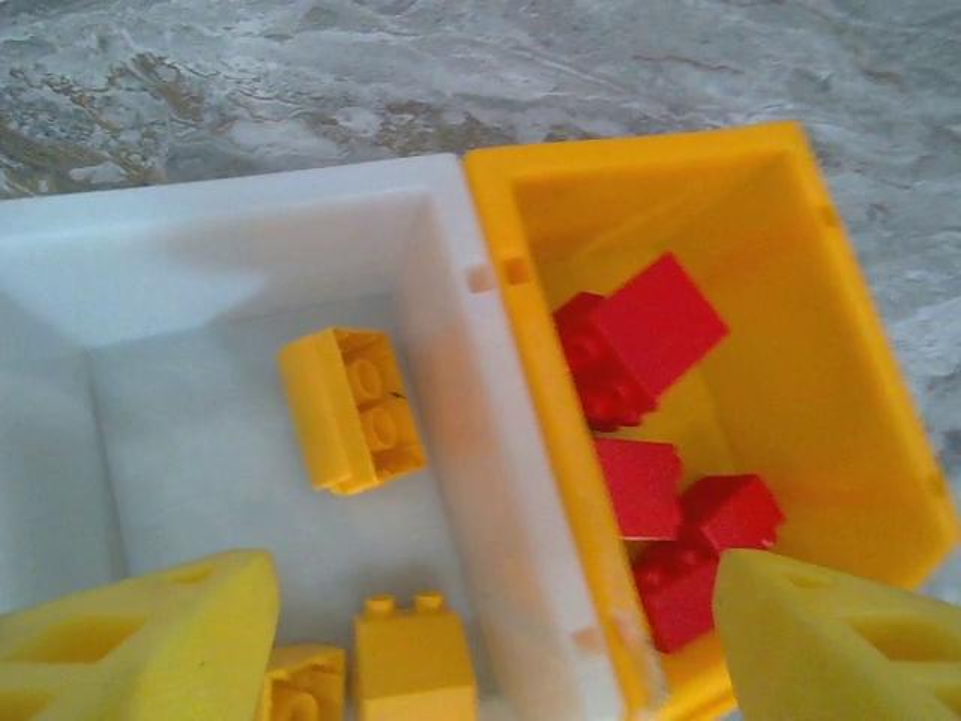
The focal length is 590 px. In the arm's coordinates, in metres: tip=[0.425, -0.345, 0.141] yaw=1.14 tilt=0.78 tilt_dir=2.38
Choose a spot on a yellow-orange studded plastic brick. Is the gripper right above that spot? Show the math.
Yellow-orange studded plastic brick: at (349, 401)
Spot straight below the gripper: (392, 556)
Error right in the image ≈ -0.019 m
Error up in the image ≈ 0.044 m
Image right, in the arm's axes = (cos(yaw), sin(yaw)) = (cos(1.14), sin(1.14)) = (0.418, 0.909)
Image up, in the arm's axes = (-sin(yaw), cos(yaw)) = (-0.909, 0.418)
Move = error right × image right + error up × image up = -0.019 × (0.418, 0.909) + 0.044 × (-0.909, 0.418) = (-0.048, 0.001) m
Goal = tip + move = (0.425, -0.345) + (-0.048, 0.001) = (0.377, -0.344) m
Distance to move = √((-0.048)² + 0.001²) = 0.048 m
Lined up (within 0.02 m)? 0.048 ≥ 0.02, so no
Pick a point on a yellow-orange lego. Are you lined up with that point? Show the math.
Yellow-orange lego: at (412, 669)
Spot straight below the gripper: (392, 556)
Error right in the image ≈ 0.004 m
Error up in the image ≈ -0.030 m
Image right, in the arm's axes = (cos(yaw), sin(yaw)) = (cos(1.14), sin(1.14)) = (0.418, 0.909)
Image up, in the arm's axes = (-sin(yaw), cos(yaw)) = (-0.909, 0.418)
Move = error right × image right + error up × image up = 0.004 × (0.418, 0.909) + (-0.030) × (-0.909, 0.418) = (0.029, -0.009) m
Goal = tip + move = (0.425, -0.345) + (0.029, -0.009) = (0.454, -0.354) m
Distance to move = √(0.029² + (-0.009)²) = 0.030 m
Lined up (within 0.02 m)? 0.030 ≥ 0.02, so no
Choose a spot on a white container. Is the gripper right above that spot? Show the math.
White container: at (152, 301)
Spot straight below the gripper: (392, 556)
Error right in the image ≈ -0.075 m
Error up in the image ≈ 0.069 m
Image right, in the arm's axes = (cos(yaw), sin(yaw)) = (cos(1.14), sin(1.14)) = (0.418, 0.909)
Image up, in the arm's axes = (-sin(yaw), cos(yaw)) = (-0.909, 0.418)
Move = error right × image right + error up × image up = -0.075 × (0.418, 0.909) + 0.069 × (-0.909, 0.418) = (-0.094, -0.039) m
Goal = tip + move = (0.425, -0.345) + (-0.094, -0.039) = (0.331, -0.384) m
Distance to move = √((-0.094)² + (-0.039)²) = 0.102 m
Lined up (within 0.02 m)? 0.102 ≥ 0.02, so no
